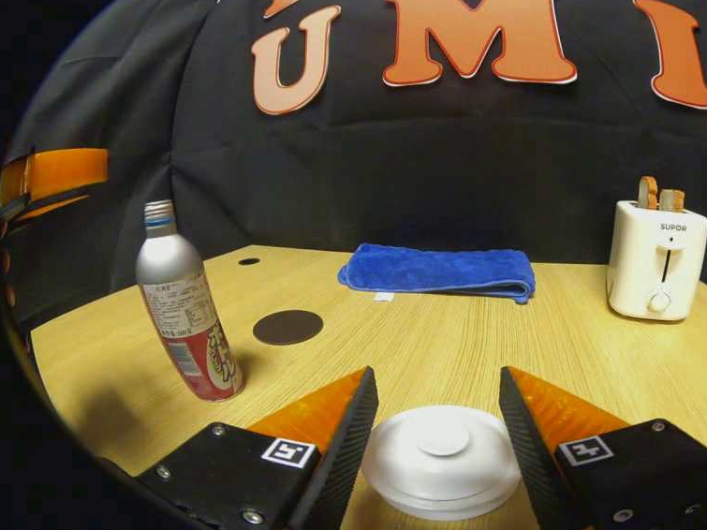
[request] The point at (265, 404) — depth, in centimetres?
[reply] Around 24.4 centimetres
[request] The point at (205, 262) — depth, in centimetres?
[reply] Around 71.2 centimetres
[request] The point at (611, 393) — depth, in centimetres?
[reply] Around 16.2 centimetres
[request] The point at (351, 370) — depth, in centimetres?
[reply] Around 28.6 centimetres
[request] The point at (386, 245) — depth, in centimetres?
[reply] Around 60.1 centimetres
[request] The point at (498, 445) — depth, in centimetres?
[reply] Around 9.8 centimetres
[request] What depth would a depth sensor at the camera report for the point at (516, 97), in centimetres?
[reply] Around 35.5 centimetres
